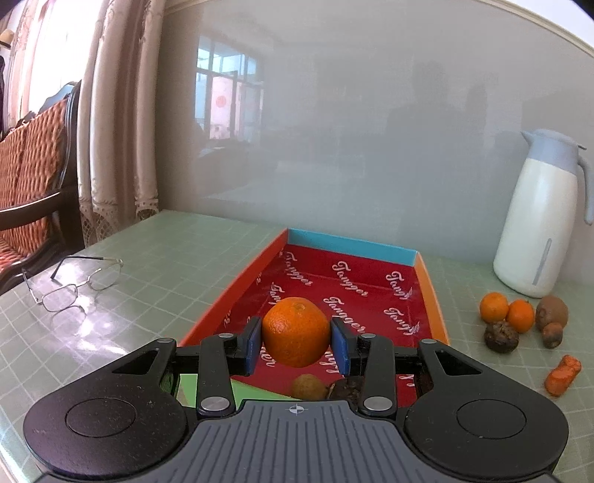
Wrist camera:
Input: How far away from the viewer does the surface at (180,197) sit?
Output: 62.3 cm
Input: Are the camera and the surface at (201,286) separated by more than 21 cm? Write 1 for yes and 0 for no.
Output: 1
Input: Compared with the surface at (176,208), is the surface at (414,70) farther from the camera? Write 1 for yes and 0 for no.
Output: 0
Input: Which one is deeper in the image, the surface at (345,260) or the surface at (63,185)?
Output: the surface at (63,185)
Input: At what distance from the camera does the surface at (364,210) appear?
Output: 50.5 cm
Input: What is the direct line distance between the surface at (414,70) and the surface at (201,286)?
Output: 49.1 cm
